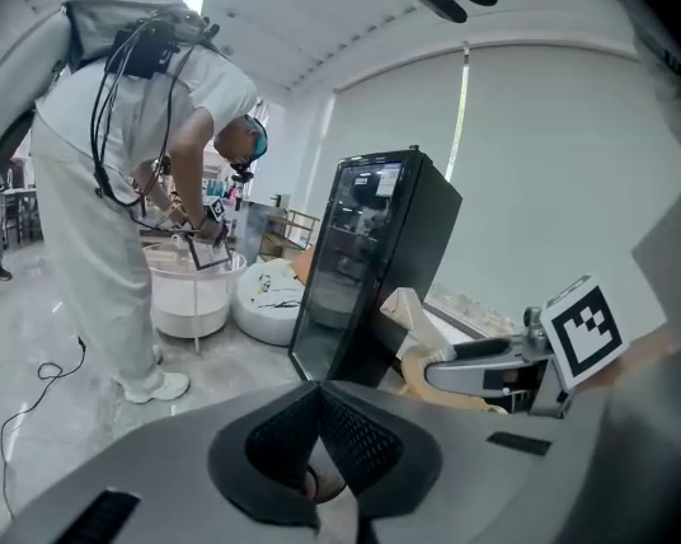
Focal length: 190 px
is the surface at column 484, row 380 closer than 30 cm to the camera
Yep.
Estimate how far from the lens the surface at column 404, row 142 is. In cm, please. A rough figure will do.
That's 143 cm.
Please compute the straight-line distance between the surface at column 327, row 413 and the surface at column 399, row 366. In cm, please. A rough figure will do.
Somewhere around 123 cm.
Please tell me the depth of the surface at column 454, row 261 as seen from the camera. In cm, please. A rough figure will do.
It's 114 cm away.
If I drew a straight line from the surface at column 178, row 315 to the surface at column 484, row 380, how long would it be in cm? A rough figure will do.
Approximately 108 cm.
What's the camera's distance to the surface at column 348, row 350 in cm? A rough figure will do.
Looks like 64 cm.
